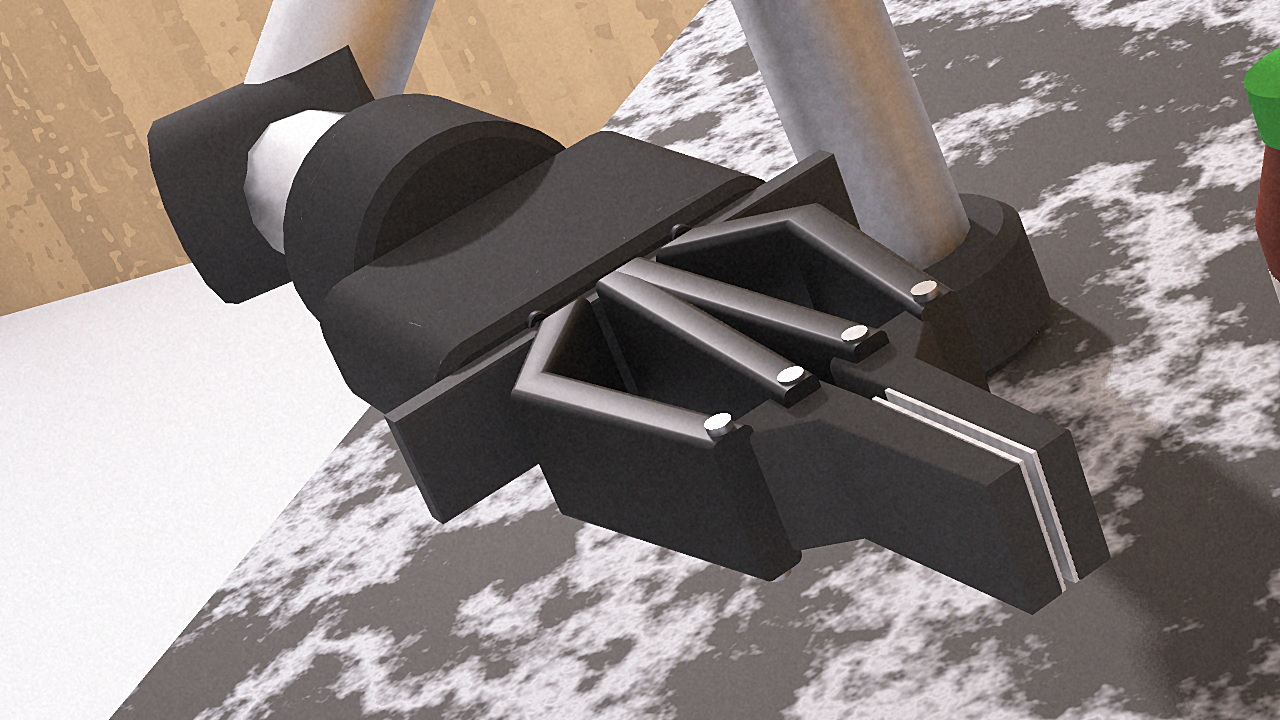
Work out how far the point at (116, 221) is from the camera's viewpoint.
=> 361.2 cm
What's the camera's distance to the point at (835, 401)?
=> 37.0 cm
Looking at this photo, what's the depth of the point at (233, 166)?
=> 57.5 cm
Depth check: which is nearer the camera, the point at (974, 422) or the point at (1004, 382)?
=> the point at (974, 422)
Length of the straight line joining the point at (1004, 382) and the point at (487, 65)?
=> 268.0 cm
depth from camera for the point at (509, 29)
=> 324.6 cm
